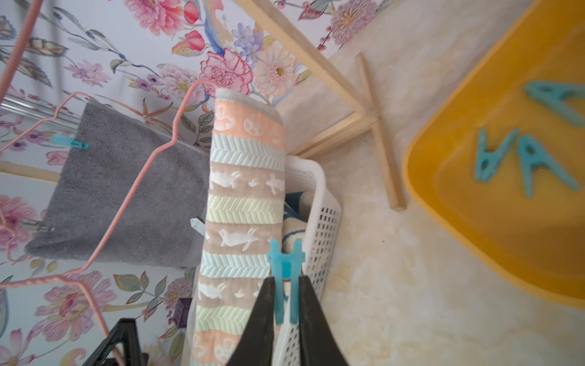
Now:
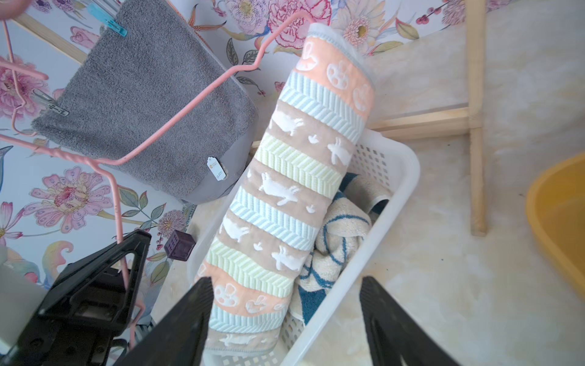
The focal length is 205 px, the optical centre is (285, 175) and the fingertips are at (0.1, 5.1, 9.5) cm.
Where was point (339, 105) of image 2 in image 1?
[263, 148]
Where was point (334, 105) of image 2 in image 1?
[259, 149]
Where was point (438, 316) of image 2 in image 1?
[392, 293]
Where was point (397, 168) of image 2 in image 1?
[314, 181]
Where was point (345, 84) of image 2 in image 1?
[261, 131]
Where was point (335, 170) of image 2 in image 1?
[278, 199]
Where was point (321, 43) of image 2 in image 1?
[232, 104]
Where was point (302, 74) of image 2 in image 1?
[224, 134]
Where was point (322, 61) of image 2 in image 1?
[238, 119]
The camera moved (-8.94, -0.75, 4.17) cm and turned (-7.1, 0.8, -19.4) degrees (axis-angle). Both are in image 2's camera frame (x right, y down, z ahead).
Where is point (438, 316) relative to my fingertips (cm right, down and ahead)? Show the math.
In image 1: (392, 293)
Lens distortion: small
Without the rotation = (392, 293) rotated by (7.1, -0.8, 19.4) degrees = (344, 287)
Shift in x = 344 - 438 = -94 px
Pixels from centre = 344 - 285 = 59 px
Depth = (focal length * move right - pixels from centre * move ahead) / shift = (205 * (-8.94) - 59 * 4.17) / (-94) = (-1832.7 - 246.03) / (-94) = -2078.73 / (-94) = 22.1 cm
Right of the camera ≈ 16.6 cm
Down from the camera ≈ 14.2 cm
From the fingertips = (right, down, depth) - fingertips = (16.6, 14.2, 22.1) - (0.1, 5.1, 9.5) = (16.5, 9.1, 12.6) cm
Would closing now pinch that exact spot? no
